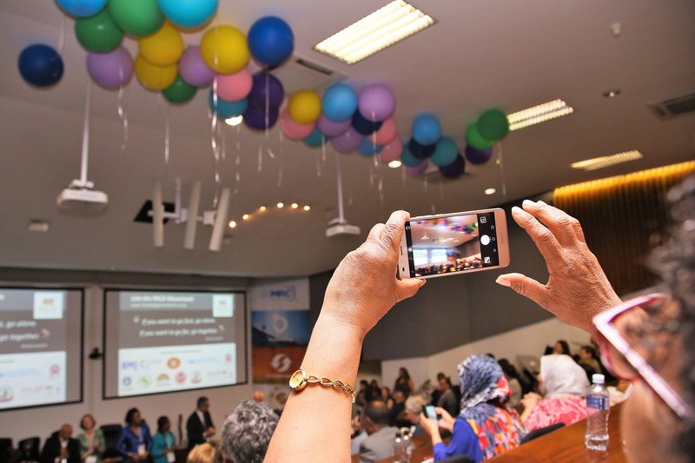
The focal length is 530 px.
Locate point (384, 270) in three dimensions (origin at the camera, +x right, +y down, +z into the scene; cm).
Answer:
(4, 5, 64)

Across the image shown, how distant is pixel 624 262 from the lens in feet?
24.4

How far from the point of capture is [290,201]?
6945mm

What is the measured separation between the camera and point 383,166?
19.8 ft

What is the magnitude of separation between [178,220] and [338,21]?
121 inches

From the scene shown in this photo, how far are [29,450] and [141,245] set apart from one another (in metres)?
2.79

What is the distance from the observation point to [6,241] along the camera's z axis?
20.6 feet

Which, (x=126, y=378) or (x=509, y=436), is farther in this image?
(x=126, y=378)

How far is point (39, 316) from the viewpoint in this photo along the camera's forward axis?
25.1 feet

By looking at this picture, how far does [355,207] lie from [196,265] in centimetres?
280

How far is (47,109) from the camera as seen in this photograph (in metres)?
4.46

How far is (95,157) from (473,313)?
6.79 metres

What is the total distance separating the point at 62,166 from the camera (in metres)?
5.16

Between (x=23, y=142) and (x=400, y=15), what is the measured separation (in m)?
3.53

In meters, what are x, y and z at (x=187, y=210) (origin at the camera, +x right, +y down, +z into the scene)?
(-1.74, -0.23, 5.77)

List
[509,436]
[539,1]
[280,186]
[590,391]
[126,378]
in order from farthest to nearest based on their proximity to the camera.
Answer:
1. [126,378]
2. [280,186]
3. [539,1]
4. [509,436]
5. [590,391]

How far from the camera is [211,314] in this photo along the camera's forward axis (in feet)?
31.4

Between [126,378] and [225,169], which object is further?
[126,378]

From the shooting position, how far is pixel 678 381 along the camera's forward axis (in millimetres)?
290

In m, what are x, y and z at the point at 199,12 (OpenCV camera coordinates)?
(-0.79, -1.17, 2.83)

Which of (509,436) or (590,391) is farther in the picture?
(509,436)

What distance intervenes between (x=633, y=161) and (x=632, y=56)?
3.12 meters

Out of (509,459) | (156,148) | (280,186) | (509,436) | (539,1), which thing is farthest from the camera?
(280,186)
